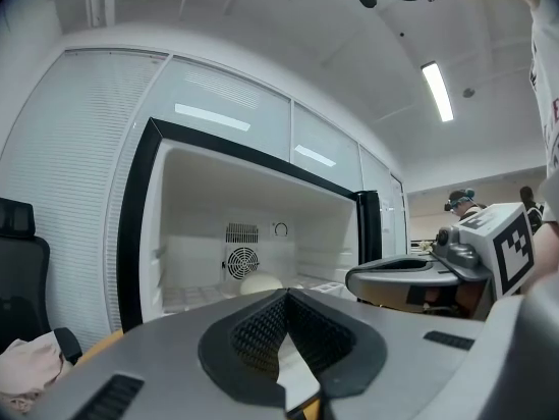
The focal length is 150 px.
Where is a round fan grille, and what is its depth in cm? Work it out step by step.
Location: (242, 261)
Edge pixels: (228, 270), (255, 254)
Apparent span = sqrt((255 - 228)**2 + (270 - 254)**2) = 31 px
Real span ~ 7.5 cm
Depth = focal length * real span / apparent span = 150 * 7.5 / 31 = 36.3 cm
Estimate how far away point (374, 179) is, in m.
1.988
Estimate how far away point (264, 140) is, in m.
1.022
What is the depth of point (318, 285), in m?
0.322
